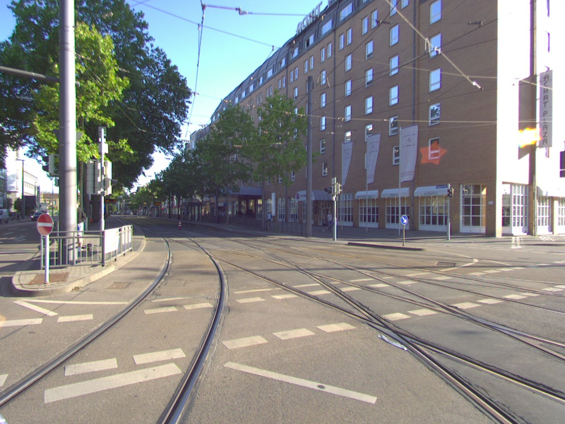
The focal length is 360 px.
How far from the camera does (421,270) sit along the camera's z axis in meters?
11.3

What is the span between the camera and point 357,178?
39.2 m

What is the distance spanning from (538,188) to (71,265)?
32789 mm

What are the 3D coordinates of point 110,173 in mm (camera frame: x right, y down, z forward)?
(-7400, -1606, 14922)

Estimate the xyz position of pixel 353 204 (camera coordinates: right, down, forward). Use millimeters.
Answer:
(7553, -813, 39632)

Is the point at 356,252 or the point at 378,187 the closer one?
the point at 356,252

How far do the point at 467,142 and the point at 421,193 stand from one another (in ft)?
17.5

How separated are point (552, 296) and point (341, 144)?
35.0 m

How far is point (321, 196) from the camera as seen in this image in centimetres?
4229

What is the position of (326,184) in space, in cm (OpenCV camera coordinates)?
(522, -316, 4417)

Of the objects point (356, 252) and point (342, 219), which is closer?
point (356, 252)

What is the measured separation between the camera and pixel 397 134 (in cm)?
3432

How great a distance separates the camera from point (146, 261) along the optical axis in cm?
1203

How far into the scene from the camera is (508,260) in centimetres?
1487

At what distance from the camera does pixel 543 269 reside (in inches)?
477

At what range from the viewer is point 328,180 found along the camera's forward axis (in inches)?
1719

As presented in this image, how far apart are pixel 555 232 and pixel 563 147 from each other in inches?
282

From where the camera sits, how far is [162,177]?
76234 mm

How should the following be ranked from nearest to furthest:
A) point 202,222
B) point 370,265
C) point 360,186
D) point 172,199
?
1. point 370,265
2. point 360,186
3. point 202,222
4. point 172,199

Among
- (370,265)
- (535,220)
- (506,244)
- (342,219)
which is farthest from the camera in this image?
(342,219)

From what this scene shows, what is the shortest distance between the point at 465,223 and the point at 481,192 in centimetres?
293

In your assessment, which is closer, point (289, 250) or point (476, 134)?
point (289, 250)

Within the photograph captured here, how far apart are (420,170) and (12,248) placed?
2977 centimetres
